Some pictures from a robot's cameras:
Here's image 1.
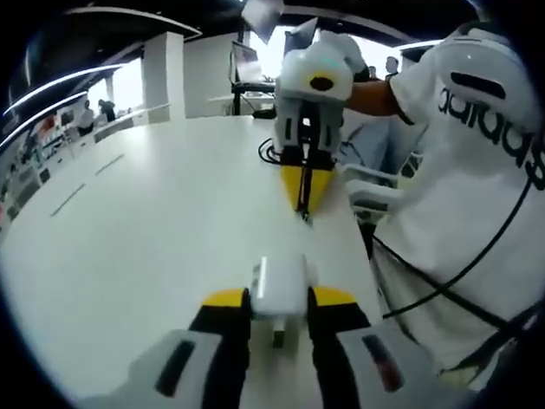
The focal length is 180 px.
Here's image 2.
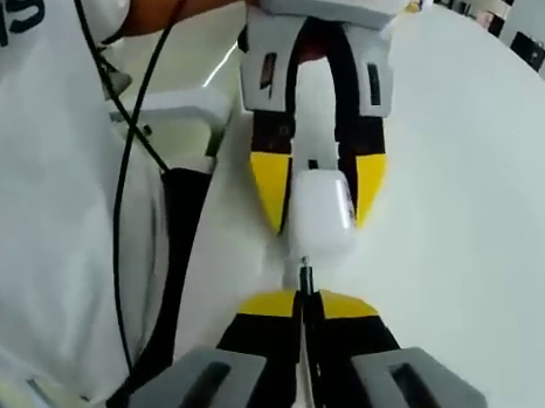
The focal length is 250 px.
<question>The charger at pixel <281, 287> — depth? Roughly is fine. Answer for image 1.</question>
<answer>Close to 10 centimeters.</answer>
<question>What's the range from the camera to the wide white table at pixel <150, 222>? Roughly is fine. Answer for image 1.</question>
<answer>Maybe 19 centimeters.</answer>
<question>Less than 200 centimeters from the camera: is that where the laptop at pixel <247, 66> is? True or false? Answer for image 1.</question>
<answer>True</answer>
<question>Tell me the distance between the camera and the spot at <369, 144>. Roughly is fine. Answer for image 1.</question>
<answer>Estimated at 76 centimeters.</answer>
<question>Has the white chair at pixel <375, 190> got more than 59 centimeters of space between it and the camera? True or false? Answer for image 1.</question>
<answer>False</answer>
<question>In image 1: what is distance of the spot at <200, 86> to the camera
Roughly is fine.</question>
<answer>405 centimeters.</answer>
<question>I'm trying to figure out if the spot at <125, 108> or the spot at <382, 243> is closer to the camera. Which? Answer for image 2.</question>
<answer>Going with the spot at <382, 243>.</answer>
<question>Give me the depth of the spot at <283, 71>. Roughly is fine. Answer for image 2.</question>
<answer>That's 12 centimeters.</answer>
